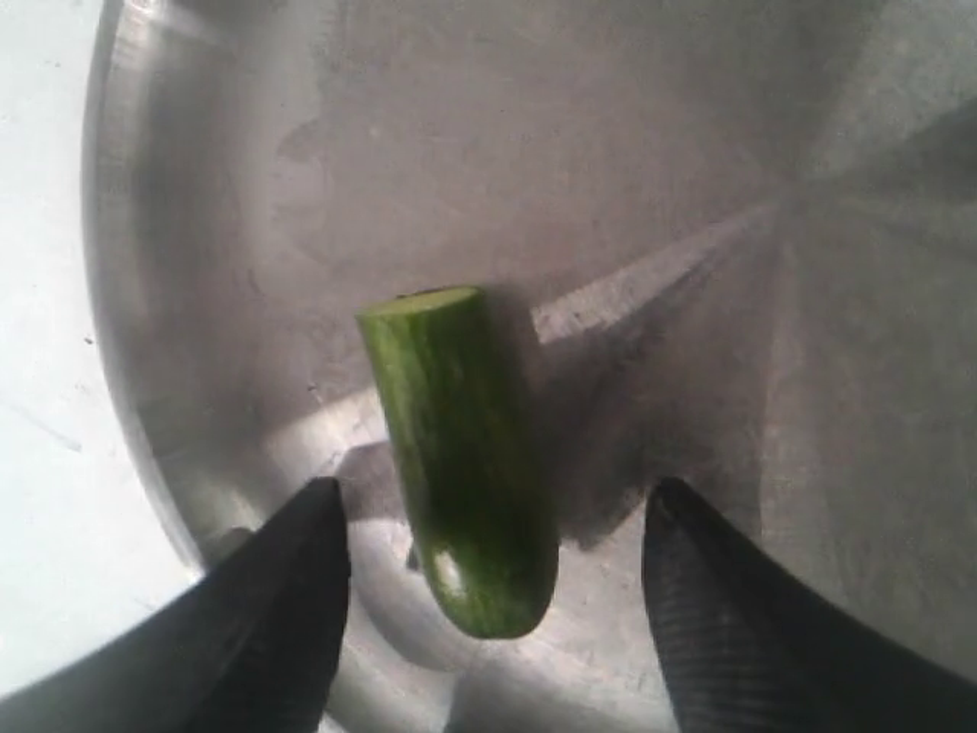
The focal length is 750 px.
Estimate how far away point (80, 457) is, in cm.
15.7
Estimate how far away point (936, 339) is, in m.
0.14
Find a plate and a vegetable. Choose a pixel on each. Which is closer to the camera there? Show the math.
Plate: at (687, 229), depth ≈ 14.4 cm
Vegetable: at (466, 460), depth ≈ 12.2 cm
Depths: 12.2 < 14.4
Answer: vegetable
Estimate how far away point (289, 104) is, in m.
0.15
